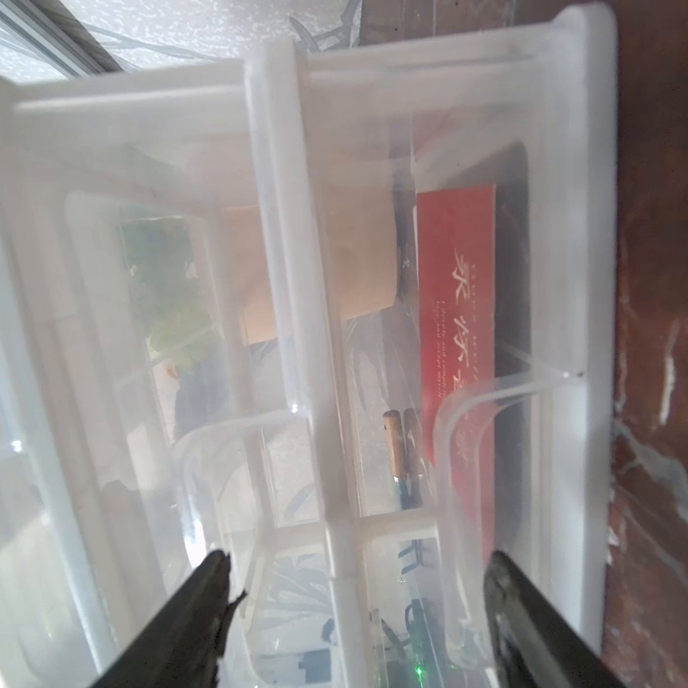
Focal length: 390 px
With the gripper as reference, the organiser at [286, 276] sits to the left.
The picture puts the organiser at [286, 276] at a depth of 0.084 m.
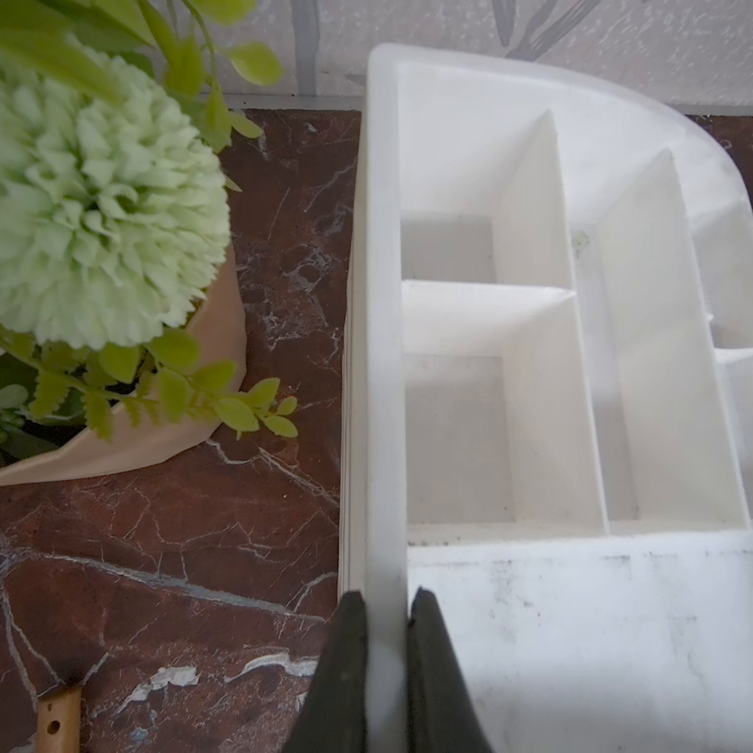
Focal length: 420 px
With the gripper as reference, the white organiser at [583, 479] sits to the right.
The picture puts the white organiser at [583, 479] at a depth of 0.131 m.
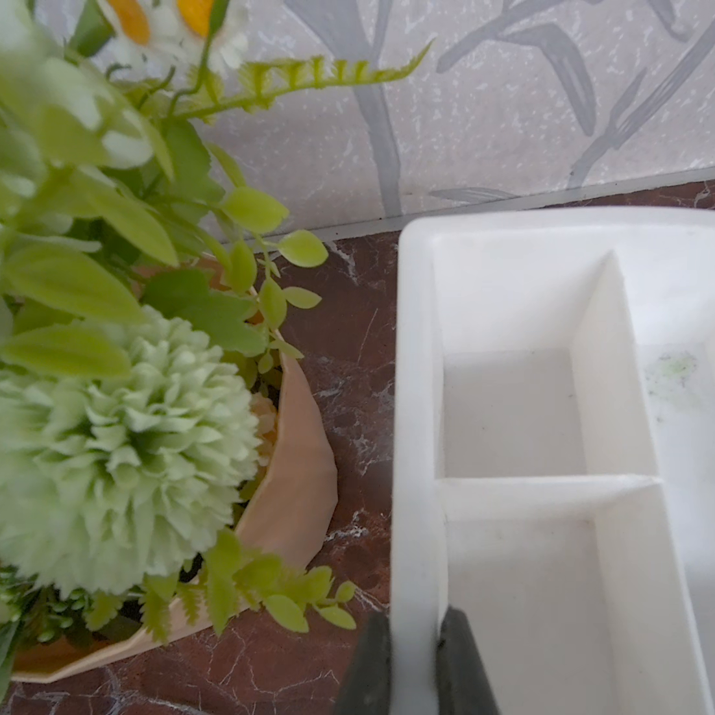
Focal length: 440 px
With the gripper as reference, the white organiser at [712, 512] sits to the right.
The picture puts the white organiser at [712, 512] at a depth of 0.145 m.
